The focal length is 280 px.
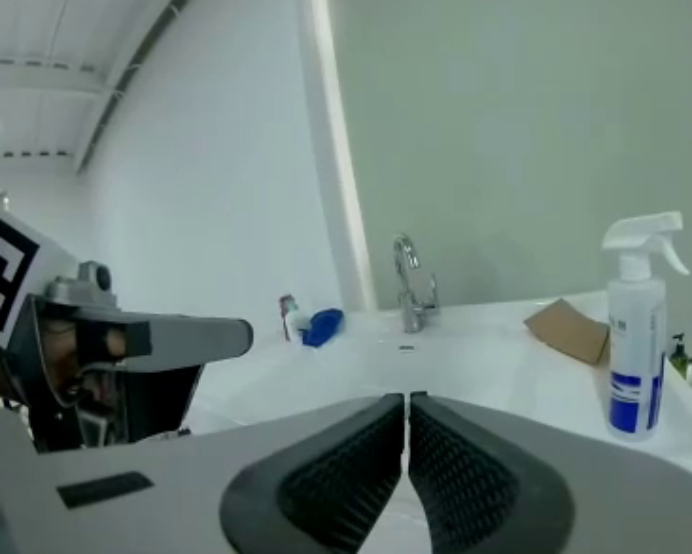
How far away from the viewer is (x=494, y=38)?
2.038 ft

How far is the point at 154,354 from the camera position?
153 mm

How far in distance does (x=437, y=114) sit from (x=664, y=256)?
81.5 cm

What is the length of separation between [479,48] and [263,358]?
3.798 feet

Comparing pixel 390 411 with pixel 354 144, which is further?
pixel 354 144

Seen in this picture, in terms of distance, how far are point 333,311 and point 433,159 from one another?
584mm

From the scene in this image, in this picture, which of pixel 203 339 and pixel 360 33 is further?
pixel 360 33

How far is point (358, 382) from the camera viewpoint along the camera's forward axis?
0.617 m

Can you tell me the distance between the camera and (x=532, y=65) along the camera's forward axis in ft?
1.916

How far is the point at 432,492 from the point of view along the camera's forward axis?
0.084 metres

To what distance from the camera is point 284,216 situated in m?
0.984

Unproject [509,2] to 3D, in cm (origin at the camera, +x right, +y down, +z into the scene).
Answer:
(47.1, -87.5, 55.7)

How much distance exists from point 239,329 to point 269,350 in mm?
729

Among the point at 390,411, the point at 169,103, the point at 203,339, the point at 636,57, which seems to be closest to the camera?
the point at 390,411

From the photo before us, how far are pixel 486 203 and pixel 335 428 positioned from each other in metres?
0.844

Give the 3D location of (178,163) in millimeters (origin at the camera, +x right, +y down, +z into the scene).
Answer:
(-898, -568, 1369)

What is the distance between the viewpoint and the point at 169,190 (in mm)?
1469

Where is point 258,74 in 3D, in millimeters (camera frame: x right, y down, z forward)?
(-376, -772, 959)

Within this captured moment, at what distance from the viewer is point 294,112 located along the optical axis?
0.889m

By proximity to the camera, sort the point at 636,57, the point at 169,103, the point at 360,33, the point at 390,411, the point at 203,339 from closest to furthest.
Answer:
the point at 390,411 < the point at 203,339 < the point at 636,57 < the point at 360,33 < the point at 169,103

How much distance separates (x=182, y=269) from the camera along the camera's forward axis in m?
1.496

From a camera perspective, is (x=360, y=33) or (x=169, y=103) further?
(x=169, y=103)

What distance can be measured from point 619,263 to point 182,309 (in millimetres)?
1855
